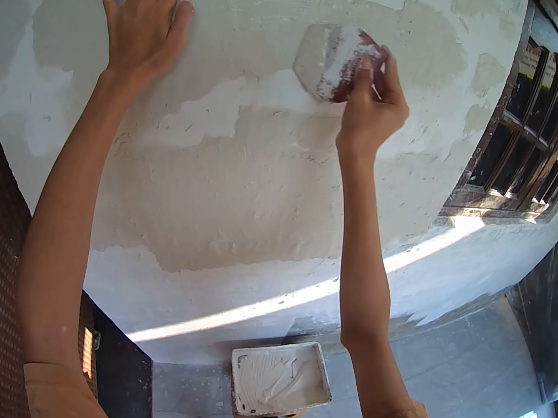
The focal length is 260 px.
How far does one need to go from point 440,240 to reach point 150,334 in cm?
106.6

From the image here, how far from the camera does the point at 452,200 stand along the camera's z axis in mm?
547

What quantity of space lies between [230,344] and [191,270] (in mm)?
633

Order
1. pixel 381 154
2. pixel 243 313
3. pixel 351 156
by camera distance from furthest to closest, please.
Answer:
pixel 243 313, pixel 381 154, pixel 351 156

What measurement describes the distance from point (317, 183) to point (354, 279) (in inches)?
6.87

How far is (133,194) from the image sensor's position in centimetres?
37.0

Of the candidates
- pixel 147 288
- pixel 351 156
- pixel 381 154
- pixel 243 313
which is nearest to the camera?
pixel 351 156

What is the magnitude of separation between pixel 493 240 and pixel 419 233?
0.483 metres

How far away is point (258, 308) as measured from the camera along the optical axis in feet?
2.378

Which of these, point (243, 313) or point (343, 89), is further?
point (243, 313)

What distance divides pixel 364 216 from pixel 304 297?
501 millimetres

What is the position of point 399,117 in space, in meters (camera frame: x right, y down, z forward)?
(0.133, -0.101, 0.247)

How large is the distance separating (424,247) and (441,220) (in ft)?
0.293

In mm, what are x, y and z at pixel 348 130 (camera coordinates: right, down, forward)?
(74, -83, 257)

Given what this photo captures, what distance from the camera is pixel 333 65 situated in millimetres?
263

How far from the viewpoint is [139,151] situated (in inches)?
12.63

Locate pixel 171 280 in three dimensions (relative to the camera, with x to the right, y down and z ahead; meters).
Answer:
(-0.260, 0.172, 0.564)

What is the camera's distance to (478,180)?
1.748 ft

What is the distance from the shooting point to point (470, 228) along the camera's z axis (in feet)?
1.948

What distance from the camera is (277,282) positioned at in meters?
0.629

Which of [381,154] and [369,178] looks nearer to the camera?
[369,178]

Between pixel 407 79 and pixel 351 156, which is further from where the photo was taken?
pixel 407 79

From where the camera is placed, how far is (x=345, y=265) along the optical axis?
31.3 centimetres
